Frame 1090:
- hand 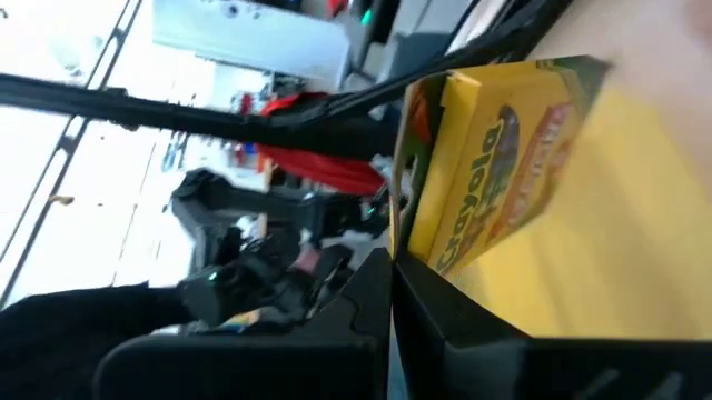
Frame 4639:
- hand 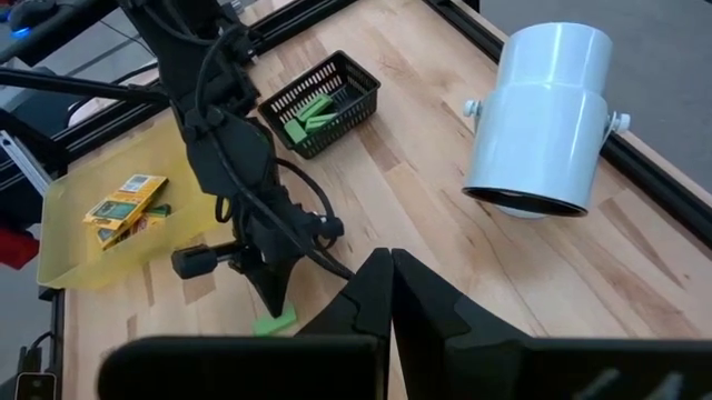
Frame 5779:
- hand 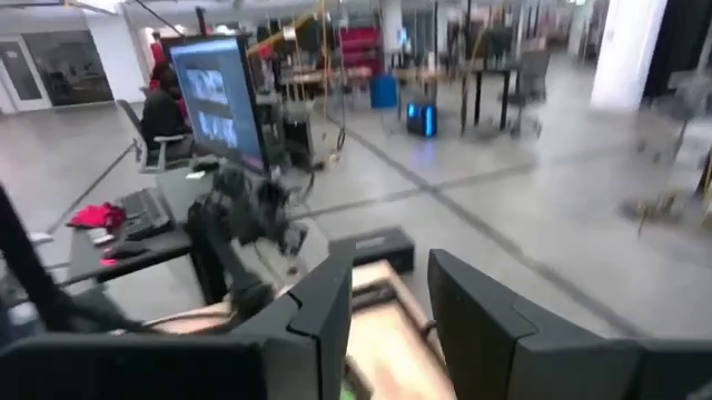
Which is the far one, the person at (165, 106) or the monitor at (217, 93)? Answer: the person
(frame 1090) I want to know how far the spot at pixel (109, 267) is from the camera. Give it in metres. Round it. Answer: about 4.2 m
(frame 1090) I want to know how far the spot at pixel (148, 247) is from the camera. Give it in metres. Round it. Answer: about 4.4 m
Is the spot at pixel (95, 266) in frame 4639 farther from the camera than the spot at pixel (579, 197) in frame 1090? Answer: yes
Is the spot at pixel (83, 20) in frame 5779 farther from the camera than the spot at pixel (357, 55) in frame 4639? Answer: yes
